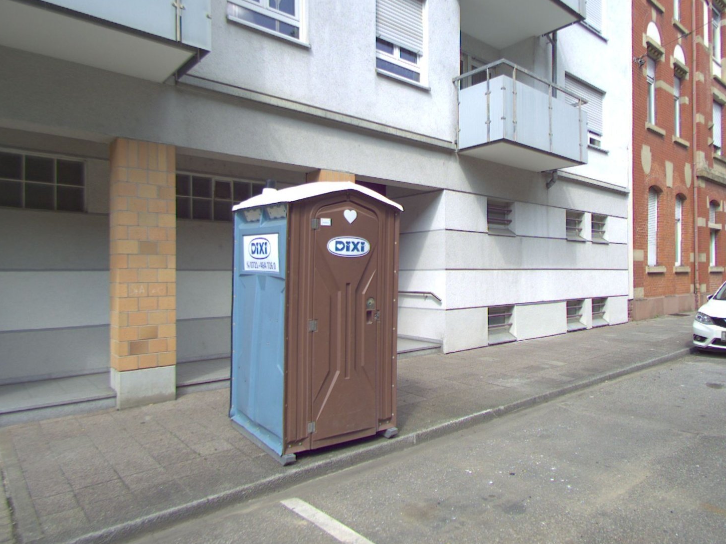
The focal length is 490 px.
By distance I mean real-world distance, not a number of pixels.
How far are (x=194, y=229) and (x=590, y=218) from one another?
30.6ft

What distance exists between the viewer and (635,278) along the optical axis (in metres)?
13.4

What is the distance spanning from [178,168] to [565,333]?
28.2 ft

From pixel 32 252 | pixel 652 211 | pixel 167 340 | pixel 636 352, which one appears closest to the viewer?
pixel 32 252

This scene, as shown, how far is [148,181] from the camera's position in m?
5.56

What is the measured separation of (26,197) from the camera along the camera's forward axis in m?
6.06

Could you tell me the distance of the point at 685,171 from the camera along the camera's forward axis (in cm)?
1599

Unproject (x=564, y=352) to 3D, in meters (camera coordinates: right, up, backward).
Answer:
(3.50, -1.35, -8.46)

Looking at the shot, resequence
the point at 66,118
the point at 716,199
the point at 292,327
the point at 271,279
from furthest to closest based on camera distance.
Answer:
the point at 716,199 > the point at 66,118 > the point at 271,279 > the point at 292,327

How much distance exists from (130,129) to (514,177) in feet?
23.5

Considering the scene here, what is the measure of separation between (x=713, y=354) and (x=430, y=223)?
18.7ft

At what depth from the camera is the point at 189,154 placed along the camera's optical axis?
647 centimetres

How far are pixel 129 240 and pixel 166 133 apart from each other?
49.0 inches

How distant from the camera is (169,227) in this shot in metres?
5.71

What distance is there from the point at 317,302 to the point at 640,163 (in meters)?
13.1

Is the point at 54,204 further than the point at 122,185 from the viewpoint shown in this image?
Yes

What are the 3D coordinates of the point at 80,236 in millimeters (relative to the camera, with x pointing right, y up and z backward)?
(-3503, 424, -6305)

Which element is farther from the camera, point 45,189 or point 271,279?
point 45,189

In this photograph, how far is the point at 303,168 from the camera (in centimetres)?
704

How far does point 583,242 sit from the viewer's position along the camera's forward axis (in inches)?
462

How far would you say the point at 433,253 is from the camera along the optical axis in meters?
8.88

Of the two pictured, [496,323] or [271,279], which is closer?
[271,279]

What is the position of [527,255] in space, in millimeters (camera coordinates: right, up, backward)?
(3465, 324, -10224)
